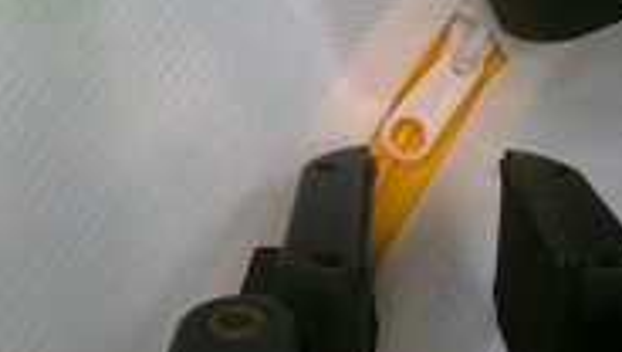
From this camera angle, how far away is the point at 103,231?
4.11 inches

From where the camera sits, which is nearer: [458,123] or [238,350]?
[238,350]

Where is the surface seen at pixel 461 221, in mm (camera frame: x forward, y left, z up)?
(108, -23, -7)

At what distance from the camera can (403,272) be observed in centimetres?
10.8

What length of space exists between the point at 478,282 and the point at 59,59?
0.224 feet

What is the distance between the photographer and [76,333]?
0.333 ft

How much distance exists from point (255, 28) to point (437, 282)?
1.85 inches

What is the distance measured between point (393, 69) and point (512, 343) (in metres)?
0.048

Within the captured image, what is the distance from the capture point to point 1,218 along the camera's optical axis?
0.103 metres

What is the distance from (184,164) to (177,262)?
1.4 centimetres

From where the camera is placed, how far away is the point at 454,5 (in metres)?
0.117

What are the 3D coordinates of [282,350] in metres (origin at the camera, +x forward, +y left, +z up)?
(0.066, 0.002, -0.016)

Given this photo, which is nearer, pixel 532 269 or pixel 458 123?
pixel 532 269

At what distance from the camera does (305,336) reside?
0.245 feet

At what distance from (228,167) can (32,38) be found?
0.032 meters

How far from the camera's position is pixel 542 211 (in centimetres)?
8.3

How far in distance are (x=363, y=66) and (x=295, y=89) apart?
1.1cm

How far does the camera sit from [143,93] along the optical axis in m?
0.107

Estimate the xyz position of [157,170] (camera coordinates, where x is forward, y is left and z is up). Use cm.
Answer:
(10.6, 2.1, 0.1)

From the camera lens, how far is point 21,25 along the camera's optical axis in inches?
4.19
